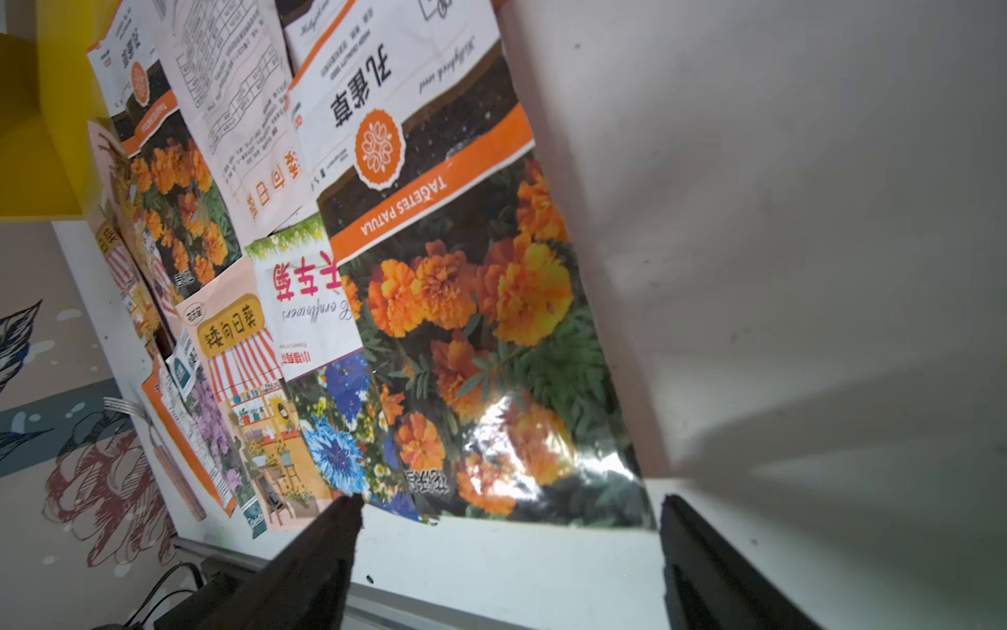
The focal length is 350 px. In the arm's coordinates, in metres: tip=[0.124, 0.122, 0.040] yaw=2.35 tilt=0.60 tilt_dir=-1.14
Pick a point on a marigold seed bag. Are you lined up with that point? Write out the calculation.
Marigold seed bag: at (478, 305)
Spot straight below the gripper: (547, 461)
Error right in the image ≈ -0.026 m
Error up in the image ≈ 0.044 m
Image right, in the arm's axes = (cos(yaw), sin(yaw)) = (cos(2.35), sin(2.35)) = (-0.703, 0.711)
Image up, in the arm's axes = (-sin(yaw), cos(yaw)) = (-0.711, -0.703)
Move = error right · image right + error up · image up = -0.026 · (-0.703, 0.711) + 0.044 · (-0.711, -0.703) = (-0.013, -0.049) m
New position = tip + move = (0.124, 0.122) + (-0.013, -0.049) = (0.111, 0.073) m
Length of the move = √((-0.013)² + (-0.049)²) = 0.051 m
Lined up (within 0.02 m)? 0.051 ≥ 0.02, so no
